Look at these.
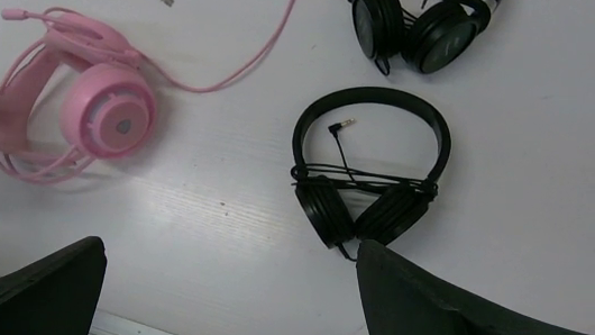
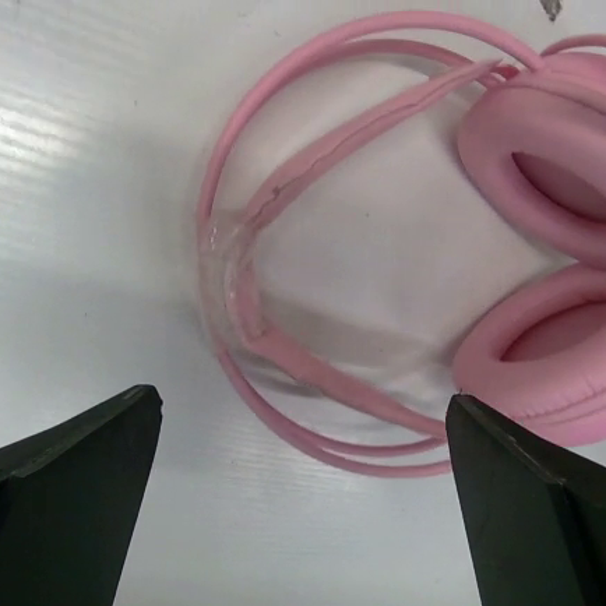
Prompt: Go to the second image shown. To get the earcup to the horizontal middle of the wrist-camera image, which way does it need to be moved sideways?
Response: left

